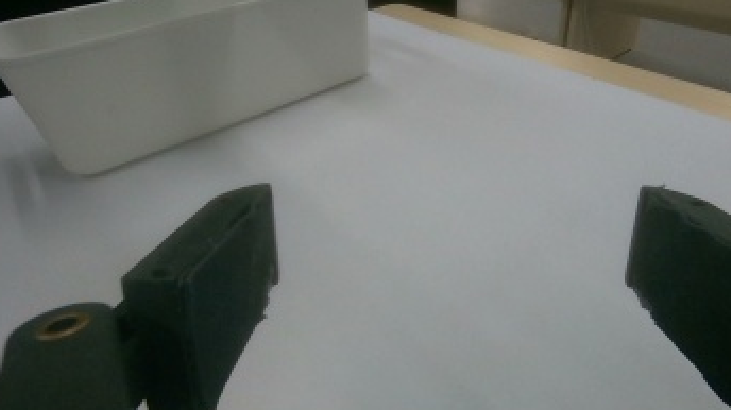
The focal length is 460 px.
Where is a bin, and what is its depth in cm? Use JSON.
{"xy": [183, 56], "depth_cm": 33.4}
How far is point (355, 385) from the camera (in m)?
0.20
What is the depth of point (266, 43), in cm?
36.9
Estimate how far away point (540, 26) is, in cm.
203.0
